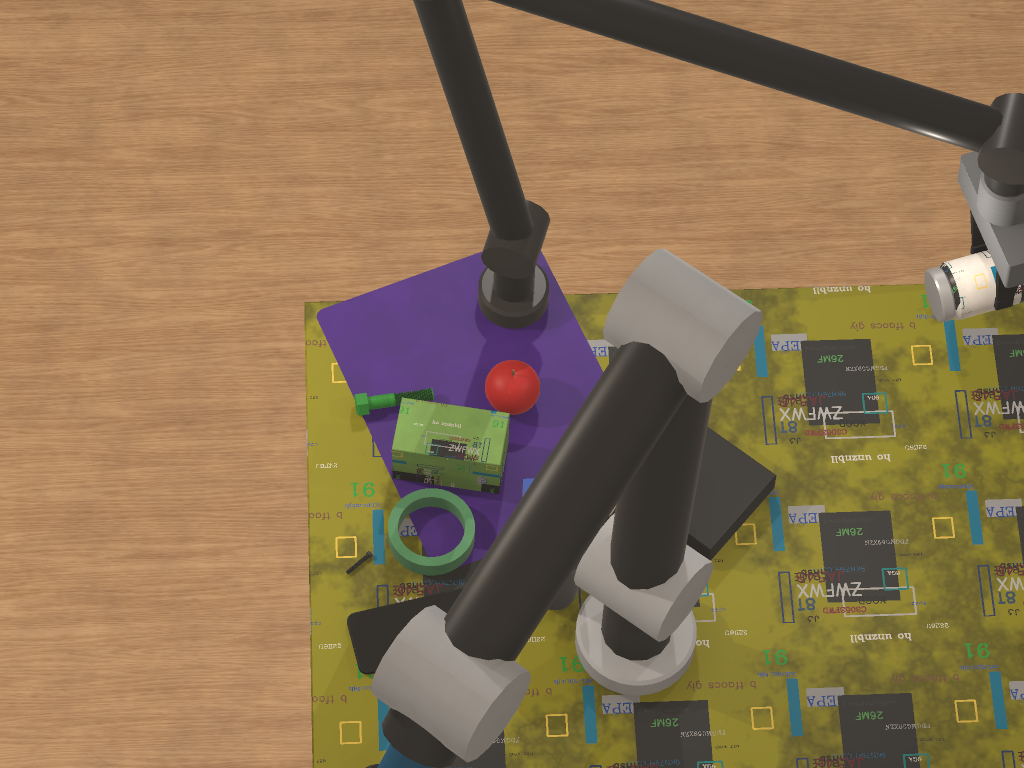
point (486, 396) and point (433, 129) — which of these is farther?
point (433, 129)

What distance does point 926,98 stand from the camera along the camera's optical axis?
3.256 m

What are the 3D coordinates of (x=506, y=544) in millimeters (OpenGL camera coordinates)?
(-5, -149, -2995)

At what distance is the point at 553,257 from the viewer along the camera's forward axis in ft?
16.053

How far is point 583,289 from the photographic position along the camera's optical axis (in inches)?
191.59

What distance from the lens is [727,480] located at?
144.87 inches

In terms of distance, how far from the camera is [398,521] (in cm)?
365.6

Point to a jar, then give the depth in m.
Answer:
(964, 287), 3.477 m

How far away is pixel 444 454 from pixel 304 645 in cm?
99.4

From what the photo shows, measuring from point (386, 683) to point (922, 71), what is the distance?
2344 millimetres

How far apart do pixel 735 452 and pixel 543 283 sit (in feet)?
1.022

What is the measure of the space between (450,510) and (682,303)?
2.548 feet

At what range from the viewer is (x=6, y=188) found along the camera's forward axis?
493.3cm

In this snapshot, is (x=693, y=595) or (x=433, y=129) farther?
(x=433, y=129)

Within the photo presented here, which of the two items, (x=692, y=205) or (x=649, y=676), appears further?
(x=692, y=205)

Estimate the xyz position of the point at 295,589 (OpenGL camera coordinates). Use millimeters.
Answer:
(-309, -293, -4613)

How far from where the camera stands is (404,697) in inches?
117.63

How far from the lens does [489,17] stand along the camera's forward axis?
16.756ft
